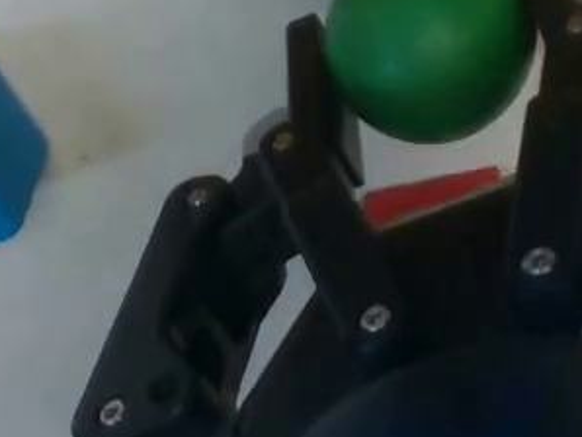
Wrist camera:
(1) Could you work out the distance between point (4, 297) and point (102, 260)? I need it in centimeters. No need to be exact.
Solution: 4
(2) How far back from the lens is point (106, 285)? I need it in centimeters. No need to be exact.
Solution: 45
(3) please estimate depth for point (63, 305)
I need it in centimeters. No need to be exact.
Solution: 46
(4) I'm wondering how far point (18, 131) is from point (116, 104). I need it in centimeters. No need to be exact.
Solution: 3
